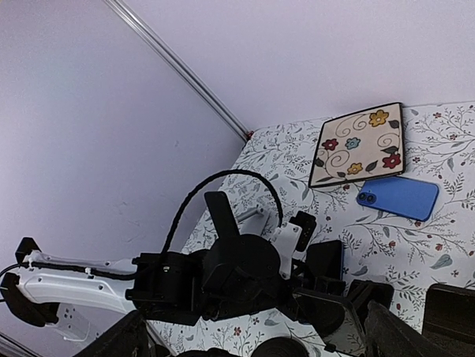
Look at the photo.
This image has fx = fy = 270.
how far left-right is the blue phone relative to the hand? 25.5 cm to the right, approximately.
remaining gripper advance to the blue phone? Approximately 29.8 cm.
